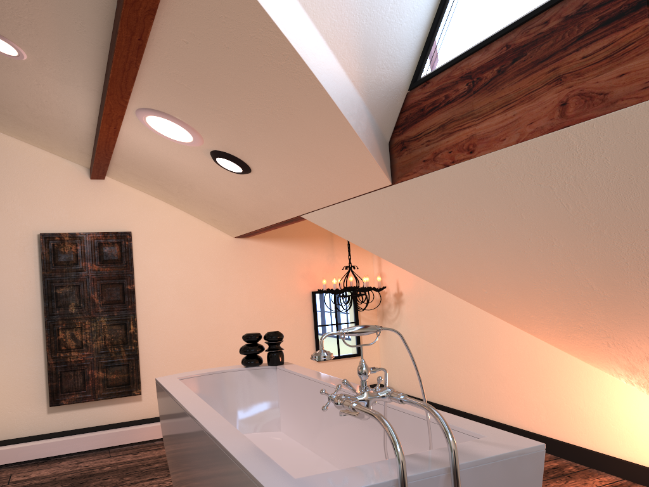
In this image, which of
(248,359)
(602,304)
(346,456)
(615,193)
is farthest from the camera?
(248,359)

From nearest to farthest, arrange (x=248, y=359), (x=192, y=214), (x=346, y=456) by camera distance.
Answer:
(x=346, y=456), (x=248, y=359), (x=192, y=214)

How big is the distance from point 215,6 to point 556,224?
1308 millimetres

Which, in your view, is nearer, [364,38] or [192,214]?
[364,38]

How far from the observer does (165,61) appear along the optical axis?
2.18 metres

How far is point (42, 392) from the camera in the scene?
4.16 m

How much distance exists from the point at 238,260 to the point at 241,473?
10.8 ft

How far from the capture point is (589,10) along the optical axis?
153 cm

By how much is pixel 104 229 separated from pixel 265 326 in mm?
1539

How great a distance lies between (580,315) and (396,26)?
1.30 meters

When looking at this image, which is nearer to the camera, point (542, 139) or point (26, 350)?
point (542, 139)

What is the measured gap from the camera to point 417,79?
7.46 ft

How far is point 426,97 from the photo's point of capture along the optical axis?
87.4 inches

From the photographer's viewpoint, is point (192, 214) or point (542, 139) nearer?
point (542, 139)

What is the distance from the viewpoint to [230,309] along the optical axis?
15.6 feet

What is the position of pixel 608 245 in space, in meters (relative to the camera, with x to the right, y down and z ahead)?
(0.91, -0.07, 1.80)

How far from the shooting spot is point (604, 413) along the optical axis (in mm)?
3123

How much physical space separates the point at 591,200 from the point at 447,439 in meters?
0.86

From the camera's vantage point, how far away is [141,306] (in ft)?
14.7

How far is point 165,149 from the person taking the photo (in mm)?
3242

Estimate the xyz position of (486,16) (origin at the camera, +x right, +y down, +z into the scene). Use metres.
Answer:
(0.56, -0.87, 1.96)

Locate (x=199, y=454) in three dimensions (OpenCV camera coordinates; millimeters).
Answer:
(-477, 721, 2151)

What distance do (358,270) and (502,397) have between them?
190 centimetres
